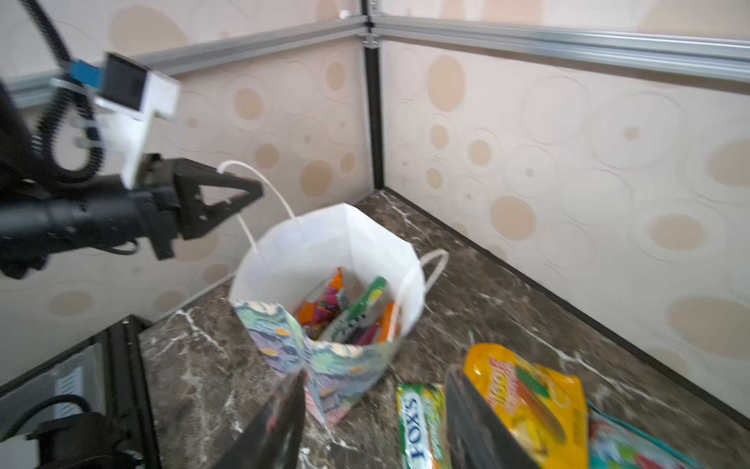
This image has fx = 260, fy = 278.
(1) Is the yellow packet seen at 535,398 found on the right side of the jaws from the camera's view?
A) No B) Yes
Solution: B
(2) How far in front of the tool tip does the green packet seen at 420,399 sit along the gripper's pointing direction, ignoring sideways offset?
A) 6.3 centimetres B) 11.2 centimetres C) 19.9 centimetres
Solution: C
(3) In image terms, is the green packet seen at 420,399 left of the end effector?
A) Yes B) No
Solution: B
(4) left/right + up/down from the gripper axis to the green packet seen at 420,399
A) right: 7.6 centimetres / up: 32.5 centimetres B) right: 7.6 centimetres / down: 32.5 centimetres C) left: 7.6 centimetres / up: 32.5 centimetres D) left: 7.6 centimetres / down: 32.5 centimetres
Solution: B
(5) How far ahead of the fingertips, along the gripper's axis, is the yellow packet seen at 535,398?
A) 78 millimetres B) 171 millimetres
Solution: B
